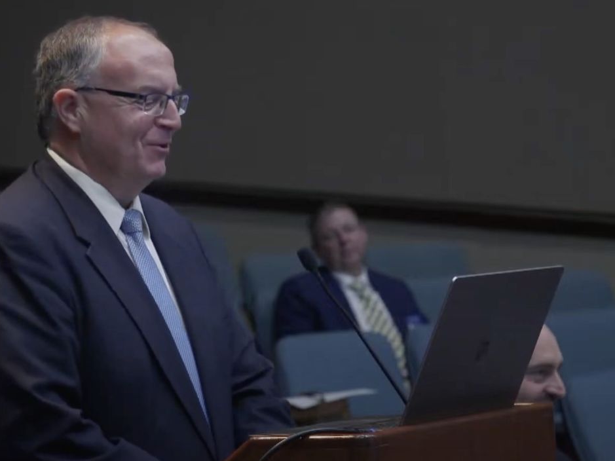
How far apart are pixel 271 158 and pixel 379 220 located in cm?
61

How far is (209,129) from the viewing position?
11.3 m

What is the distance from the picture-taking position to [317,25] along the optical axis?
11102 millimetres

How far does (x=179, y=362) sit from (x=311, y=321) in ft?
14.8

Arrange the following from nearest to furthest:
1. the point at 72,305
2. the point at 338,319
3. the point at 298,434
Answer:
the point at 298,434, the point at 72,305, the point at 338,319

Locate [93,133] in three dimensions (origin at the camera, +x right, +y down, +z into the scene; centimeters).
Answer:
(-33, -15, 365)

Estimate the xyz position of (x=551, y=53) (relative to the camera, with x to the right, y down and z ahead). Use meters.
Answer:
(1.07, -0.78, 10.54)

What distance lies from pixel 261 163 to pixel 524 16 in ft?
4.99

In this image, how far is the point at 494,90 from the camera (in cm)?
1071

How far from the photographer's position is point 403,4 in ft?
35.7

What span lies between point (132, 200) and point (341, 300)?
459 centimetres

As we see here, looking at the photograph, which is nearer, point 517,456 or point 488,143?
point 517,456

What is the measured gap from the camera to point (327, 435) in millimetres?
2915

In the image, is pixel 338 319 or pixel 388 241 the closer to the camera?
pixel 338 319

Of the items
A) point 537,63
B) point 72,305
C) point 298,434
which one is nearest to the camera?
point 298,434

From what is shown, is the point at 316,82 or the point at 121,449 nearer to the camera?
the point at 121,449

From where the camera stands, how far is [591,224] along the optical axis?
34.6ft

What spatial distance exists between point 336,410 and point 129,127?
2.29m

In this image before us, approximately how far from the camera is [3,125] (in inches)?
464

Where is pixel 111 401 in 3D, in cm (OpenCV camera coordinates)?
(-29, 25, 350)

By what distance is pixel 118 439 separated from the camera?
3400 millimetres

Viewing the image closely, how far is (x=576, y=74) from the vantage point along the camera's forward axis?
10.5m

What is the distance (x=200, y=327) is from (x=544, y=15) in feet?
22.7
